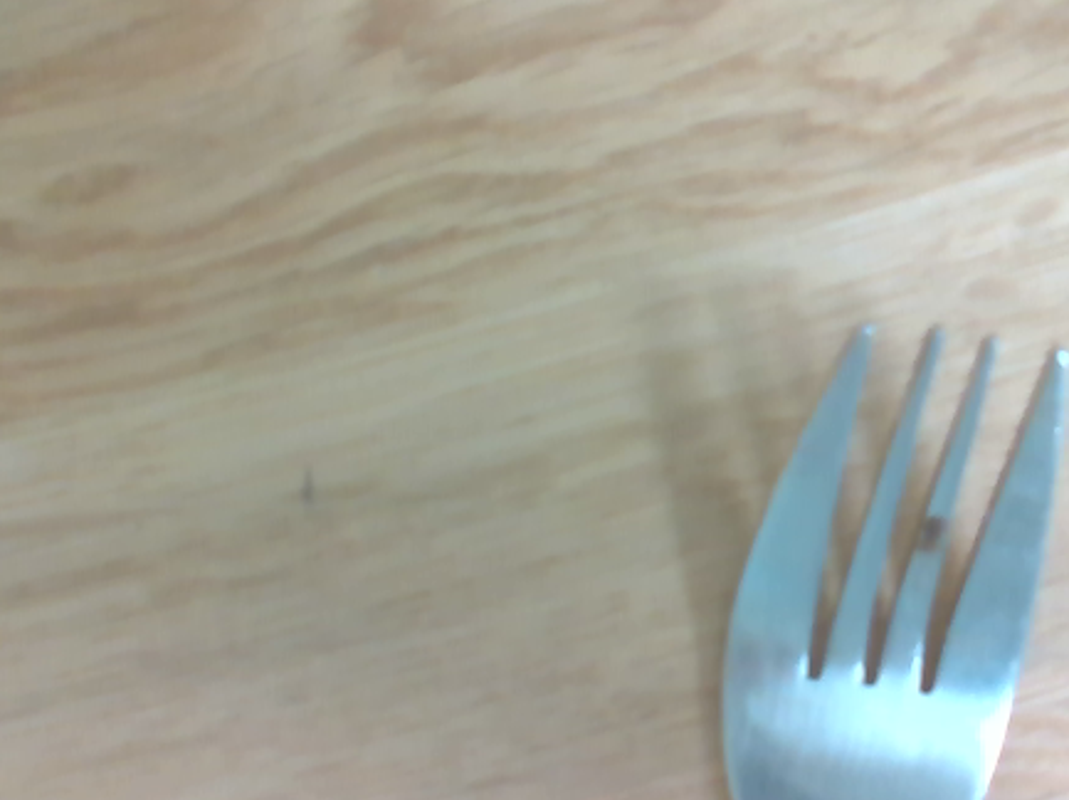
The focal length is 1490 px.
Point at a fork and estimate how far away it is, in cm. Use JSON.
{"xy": [857, 766], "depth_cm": 14.4}
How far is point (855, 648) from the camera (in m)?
0.145
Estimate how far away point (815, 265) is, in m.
0.149
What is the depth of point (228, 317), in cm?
14.7
